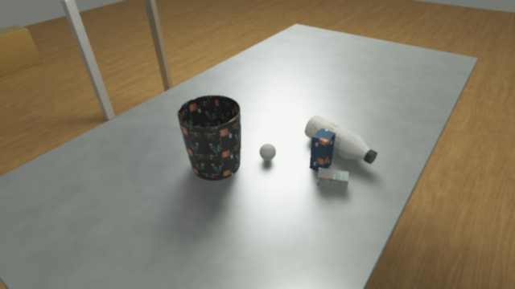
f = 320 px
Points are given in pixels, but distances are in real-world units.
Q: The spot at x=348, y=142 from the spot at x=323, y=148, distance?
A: 8 cm
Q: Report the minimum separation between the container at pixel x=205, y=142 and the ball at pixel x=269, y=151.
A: 4 cm
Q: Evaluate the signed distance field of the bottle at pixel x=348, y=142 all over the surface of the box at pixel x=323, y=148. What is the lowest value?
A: 2 cm
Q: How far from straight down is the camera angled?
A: 53 degrees
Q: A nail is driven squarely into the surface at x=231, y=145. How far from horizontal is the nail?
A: 3 degrees
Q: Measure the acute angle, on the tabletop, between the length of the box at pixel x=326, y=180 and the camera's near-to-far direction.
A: 75 degrees
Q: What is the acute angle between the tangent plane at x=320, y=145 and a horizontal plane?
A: 90 degrees
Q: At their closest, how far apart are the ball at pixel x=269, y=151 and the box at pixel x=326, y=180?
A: 10 cm
